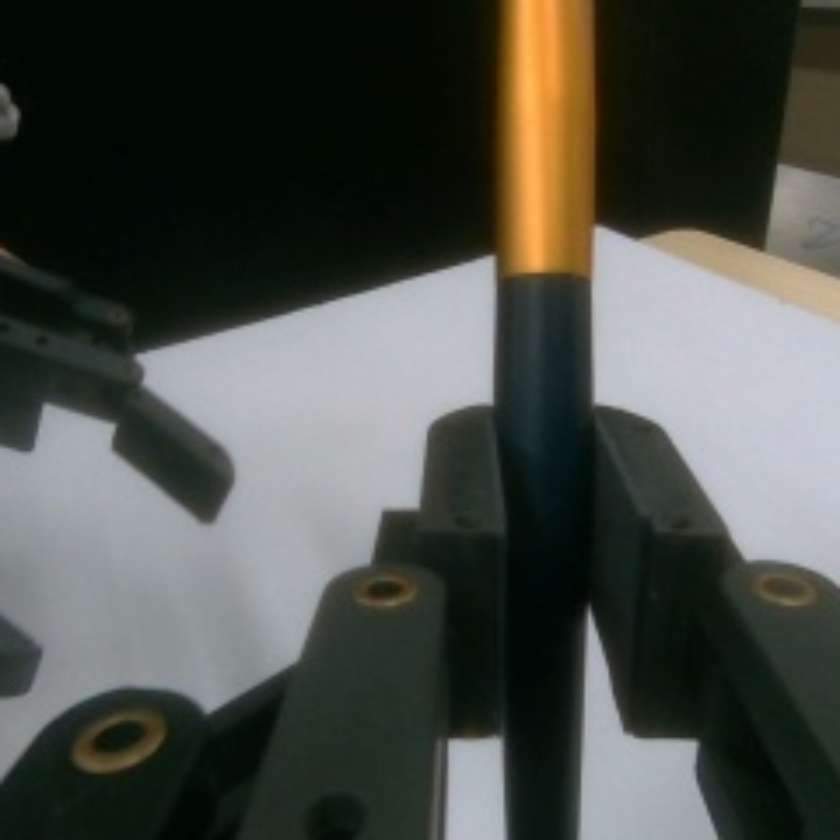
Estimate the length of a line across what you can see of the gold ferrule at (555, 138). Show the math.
Actual size ≈ 1.1 cm
Edges: (498, 138), (593, 138)
Size in pixels = 593 - 498 = 95 px
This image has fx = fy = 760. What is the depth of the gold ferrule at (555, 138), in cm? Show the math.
Depth = focal length × actual size / size in pixels = 760 × 1.1 / 95 = 8.8 cm
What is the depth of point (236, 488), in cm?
36.8
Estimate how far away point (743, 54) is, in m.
1.175
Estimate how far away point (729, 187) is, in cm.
126.6
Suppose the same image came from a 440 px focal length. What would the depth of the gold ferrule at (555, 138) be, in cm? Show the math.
Depth = focal length × actual size / size in pixels = 440 × 1.1 / 95 = 5.1 cm
